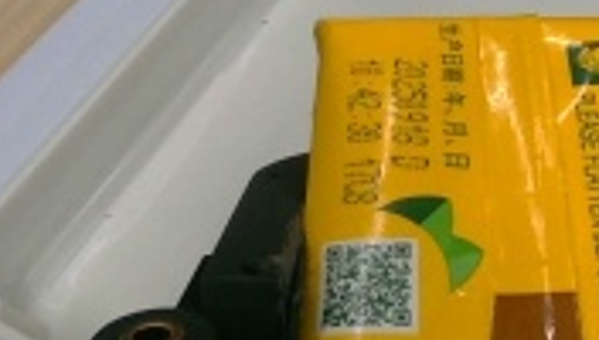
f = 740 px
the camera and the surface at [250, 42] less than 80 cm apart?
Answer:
yes
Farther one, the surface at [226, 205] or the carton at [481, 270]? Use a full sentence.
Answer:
Between the carton at [481, 270] and the surface at [226, 205], the one that lies farther from the camera is the surface at [226, 205].
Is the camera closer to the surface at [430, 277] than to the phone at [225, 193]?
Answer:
This photo doesn't show any phone.
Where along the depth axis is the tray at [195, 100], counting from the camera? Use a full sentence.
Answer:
The depth of the tray at [195, 100] is 33.7 cm.
